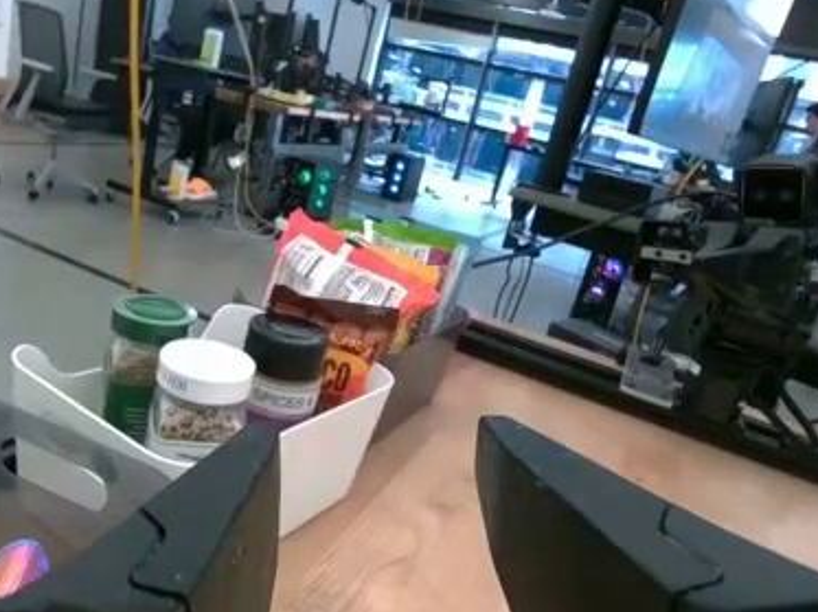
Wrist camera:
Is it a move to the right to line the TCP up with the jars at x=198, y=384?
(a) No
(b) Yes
a
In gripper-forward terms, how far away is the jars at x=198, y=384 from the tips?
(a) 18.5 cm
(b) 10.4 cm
a
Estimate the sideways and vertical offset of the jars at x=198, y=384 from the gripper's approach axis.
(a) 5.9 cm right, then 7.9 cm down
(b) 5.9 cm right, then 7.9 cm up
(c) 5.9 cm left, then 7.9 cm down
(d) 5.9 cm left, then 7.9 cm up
c
